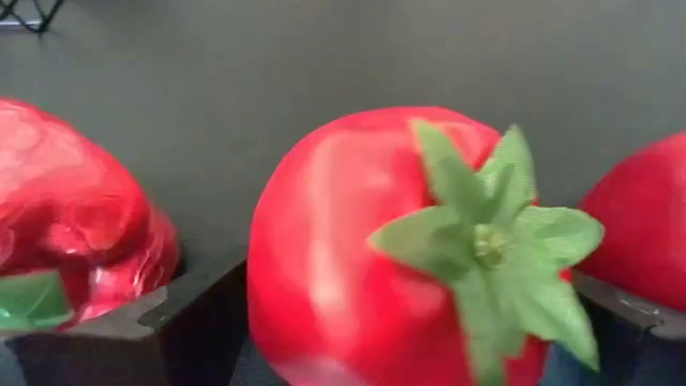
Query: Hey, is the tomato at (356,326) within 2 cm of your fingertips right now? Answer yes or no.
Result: no
